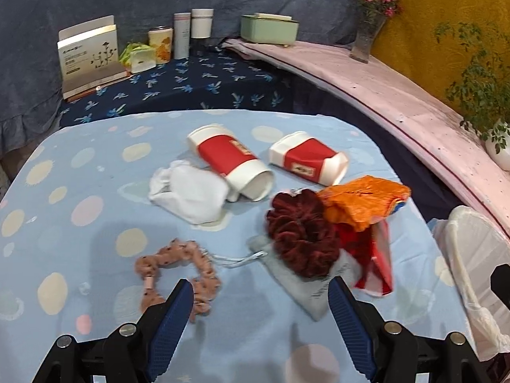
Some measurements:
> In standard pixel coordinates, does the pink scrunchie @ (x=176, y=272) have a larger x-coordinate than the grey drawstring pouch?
no
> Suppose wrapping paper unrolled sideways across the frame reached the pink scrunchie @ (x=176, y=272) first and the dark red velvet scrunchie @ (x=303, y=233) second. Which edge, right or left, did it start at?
left
